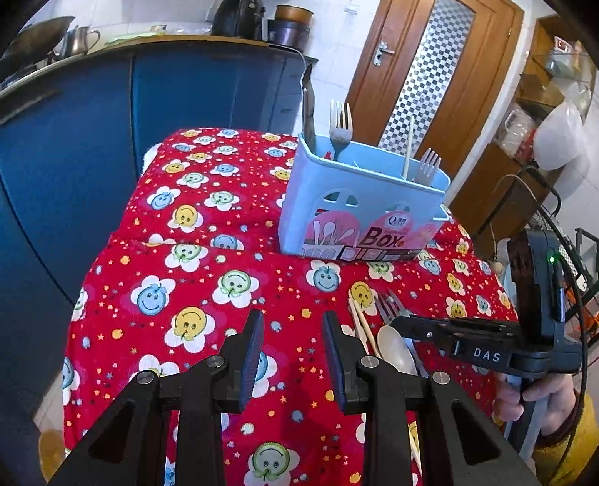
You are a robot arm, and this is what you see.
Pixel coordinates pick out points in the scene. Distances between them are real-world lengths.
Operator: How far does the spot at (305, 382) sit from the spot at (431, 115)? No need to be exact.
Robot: Around 159 centimeters
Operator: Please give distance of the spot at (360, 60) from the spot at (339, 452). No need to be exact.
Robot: Around 166 centimeters
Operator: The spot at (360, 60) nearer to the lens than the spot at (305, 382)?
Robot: Nope
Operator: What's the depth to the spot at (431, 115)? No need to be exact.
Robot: Around 116 centimeters
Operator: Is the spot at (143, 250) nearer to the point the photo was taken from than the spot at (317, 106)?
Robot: Yep
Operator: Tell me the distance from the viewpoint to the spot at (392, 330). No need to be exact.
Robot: Around 19 centimeters
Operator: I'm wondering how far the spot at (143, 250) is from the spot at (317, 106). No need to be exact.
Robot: Around 155 centimeters
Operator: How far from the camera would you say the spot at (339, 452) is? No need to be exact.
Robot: Around 12 centimeters
